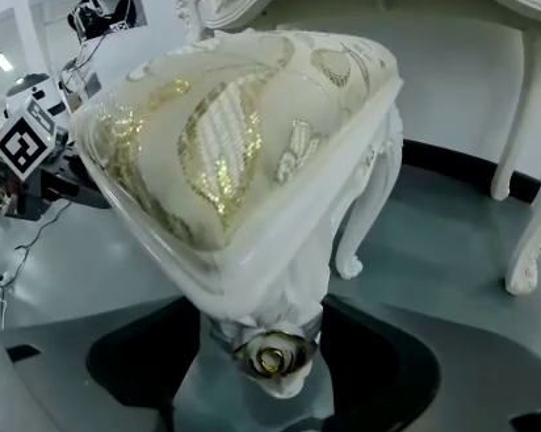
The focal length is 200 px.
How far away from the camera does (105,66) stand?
2.079 ft

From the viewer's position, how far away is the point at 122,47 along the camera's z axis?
0.639m

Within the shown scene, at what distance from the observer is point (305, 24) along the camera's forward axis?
446 millimetres

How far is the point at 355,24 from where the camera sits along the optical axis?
0.384 m

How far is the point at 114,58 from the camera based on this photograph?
2.108 feet

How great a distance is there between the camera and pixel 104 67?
632 millimetres

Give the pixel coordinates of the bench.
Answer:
(240, 137)

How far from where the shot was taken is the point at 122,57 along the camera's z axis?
2.182 feet

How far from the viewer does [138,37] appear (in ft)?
2.158
